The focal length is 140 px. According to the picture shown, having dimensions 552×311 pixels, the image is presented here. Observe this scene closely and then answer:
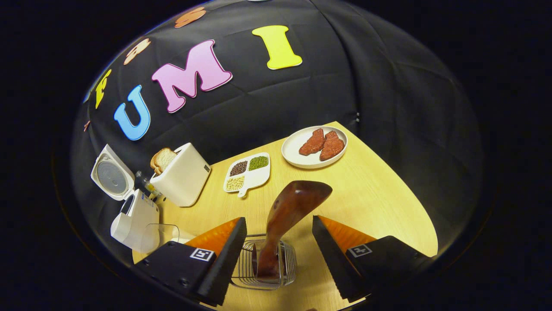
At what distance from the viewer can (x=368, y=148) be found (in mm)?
320

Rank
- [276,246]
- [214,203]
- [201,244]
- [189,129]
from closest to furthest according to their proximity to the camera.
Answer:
[201,244], [276,246], [214,203], [189,129]

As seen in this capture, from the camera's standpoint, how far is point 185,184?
1.215 ft

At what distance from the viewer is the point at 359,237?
0.263 ft

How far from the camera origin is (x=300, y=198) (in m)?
0.09

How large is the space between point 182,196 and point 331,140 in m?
0.51

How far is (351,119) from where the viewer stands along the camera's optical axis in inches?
27.59

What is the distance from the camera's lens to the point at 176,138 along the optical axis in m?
0.54

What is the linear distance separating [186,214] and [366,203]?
51.0 centimetres

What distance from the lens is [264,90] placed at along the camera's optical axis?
1.740 feet

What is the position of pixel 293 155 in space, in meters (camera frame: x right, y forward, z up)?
(0.051, 0.411, 0.013)

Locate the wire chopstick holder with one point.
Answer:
(265,265)

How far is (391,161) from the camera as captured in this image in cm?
57.0

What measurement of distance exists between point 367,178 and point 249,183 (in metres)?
0.30

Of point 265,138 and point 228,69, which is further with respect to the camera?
point 265,138

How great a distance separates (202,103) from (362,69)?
794mm

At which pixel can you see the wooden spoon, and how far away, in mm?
[286,216], 95 mm

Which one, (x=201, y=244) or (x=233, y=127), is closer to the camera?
(x=201, y=244)

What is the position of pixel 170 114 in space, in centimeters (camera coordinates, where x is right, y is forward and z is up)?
(-50.2, 47.1, 23.9)
